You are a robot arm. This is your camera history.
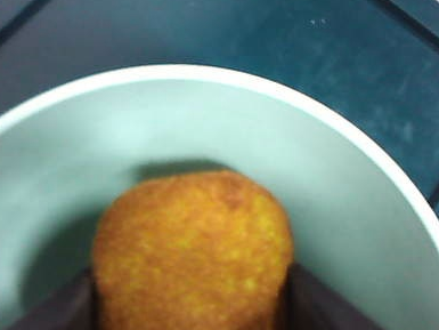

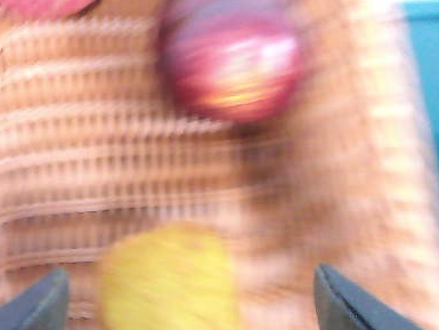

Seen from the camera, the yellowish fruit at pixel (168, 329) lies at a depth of 16.5 centimeters.
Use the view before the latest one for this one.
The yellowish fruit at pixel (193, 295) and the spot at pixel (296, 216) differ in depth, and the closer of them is the yellowish fruit at pixel (193, 295).
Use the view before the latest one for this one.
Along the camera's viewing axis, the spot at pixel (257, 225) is 11.3 centimeters out.
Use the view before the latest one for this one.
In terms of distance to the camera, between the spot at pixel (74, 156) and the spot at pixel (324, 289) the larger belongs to the spot at pixel (74, 156).
